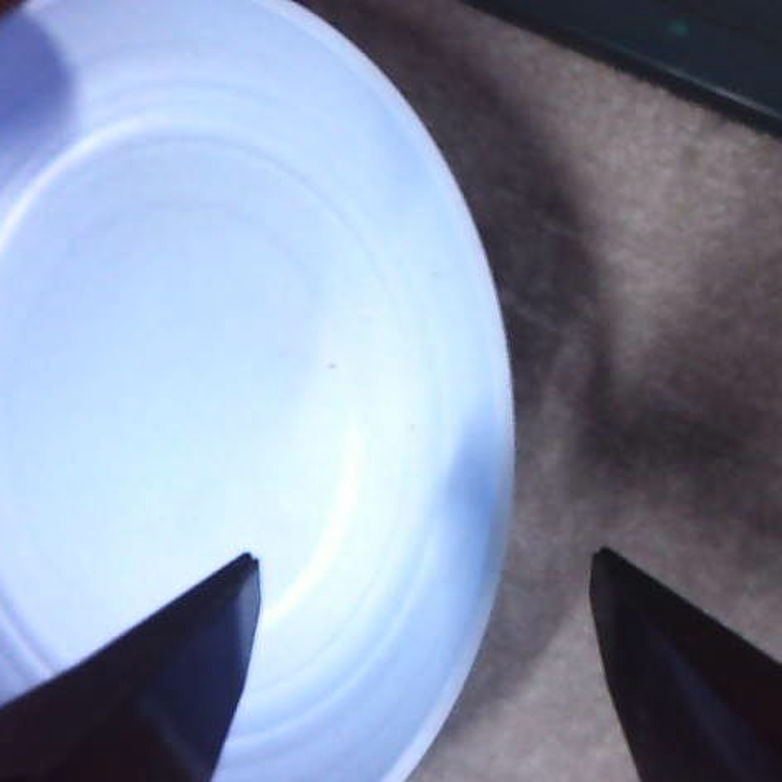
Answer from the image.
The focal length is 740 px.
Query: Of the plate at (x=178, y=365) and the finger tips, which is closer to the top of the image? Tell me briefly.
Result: The plate at (x=178, y=365) is nearer the top of the image than the finger tips.
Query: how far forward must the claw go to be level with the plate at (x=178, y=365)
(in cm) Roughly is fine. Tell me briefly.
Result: It's 7 centimeters.
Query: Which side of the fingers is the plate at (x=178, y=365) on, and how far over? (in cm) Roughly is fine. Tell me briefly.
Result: For the plate at (x=178, y=365): 6 centimeters to the left.
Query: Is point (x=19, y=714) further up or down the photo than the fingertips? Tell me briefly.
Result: Point (x=19, y=714) is further down in the photo.
